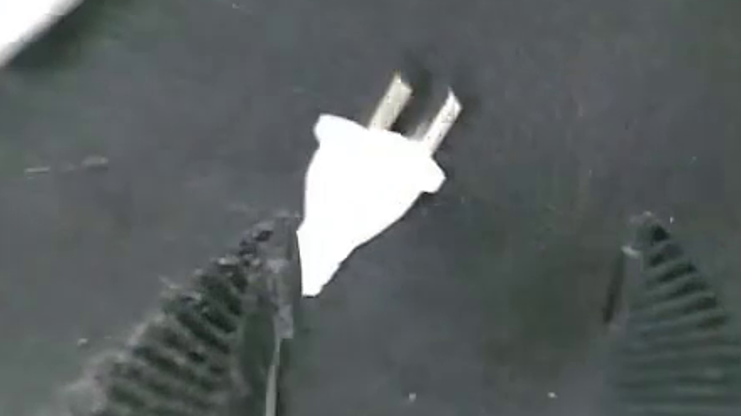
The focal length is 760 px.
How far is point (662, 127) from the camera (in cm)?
15.9
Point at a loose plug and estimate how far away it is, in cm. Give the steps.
Location: (371, 176)
Opposite edges: (317, 122), (399, 218)
Apparent size = sqrt((399 - 317)**2 + (218 - 122)**2) = 126 px
Actual size ~ 2.7 cm
Depth = focal length * actual size / apparent size = 760 * 2.7 / 126 = 16.3 cm
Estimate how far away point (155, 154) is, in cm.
15.0
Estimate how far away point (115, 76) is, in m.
0.14
